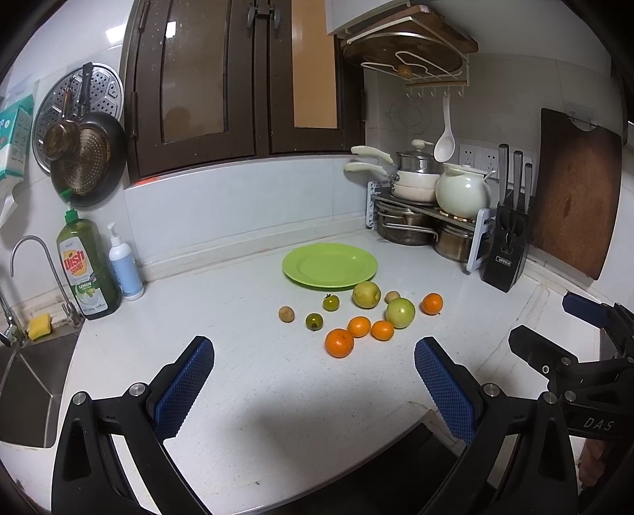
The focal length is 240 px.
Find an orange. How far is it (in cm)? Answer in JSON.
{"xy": [340, 342], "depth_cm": 32.7}
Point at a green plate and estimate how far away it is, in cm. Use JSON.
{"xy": [317, 265], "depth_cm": 59.0}
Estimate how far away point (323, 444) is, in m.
0.218
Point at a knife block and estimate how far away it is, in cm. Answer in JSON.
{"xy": [511, 235], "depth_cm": 40.9}
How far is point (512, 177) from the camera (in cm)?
38.1
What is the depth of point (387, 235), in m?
0.732
